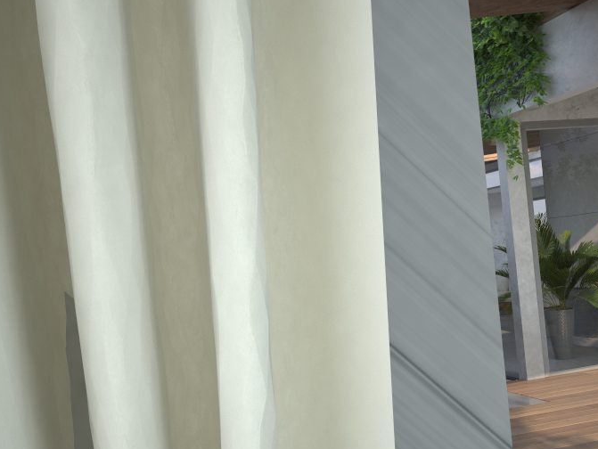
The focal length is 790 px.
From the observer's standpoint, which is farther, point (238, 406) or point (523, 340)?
point (523, 340)

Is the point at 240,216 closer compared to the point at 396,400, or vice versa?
the point at 240,216

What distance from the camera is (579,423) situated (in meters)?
5.99

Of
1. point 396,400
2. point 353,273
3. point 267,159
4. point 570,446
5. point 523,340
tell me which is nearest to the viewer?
point 353,273

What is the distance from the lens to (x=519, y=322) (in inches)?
320

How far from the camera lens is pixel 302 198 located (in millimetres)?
655

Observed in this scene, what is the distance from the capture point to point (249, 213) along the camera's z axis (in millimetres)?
546

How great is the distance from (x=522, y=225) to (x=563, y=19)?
211 cm

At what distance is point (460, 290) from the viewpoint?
78 centimetres

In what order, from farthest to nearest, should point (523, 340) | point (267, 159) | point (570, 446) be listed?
1. point (523, 340)
2. point (570, 446)
3. point (267, 159)

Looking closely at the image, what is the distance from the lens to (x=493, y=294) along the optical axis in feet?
2.59

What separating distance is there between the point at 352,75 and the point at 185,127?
0.46ft

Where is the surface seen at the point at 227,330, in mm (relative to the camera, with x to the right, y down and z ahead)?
(-50, 74, 549)

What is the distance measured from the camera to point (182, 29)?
2.07 ft

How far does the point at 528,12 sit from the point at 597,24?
58 centimetres

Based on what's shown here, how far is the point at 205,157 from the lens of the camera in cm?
57

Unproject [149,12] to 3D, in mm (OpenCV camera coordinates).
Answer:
(-121, -172, 648)

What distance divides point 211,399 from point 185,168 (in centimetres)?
19

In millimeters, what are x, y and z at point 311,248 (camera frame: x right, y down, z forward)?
(10, 20, 651)

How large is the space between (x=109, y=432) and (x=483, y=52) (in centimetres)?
808

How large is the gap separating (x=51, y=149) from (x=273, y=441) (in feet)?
1.01

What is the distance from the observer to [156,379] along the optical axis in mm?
572

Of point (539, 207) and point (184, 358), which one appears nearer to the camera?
point (184, 358)
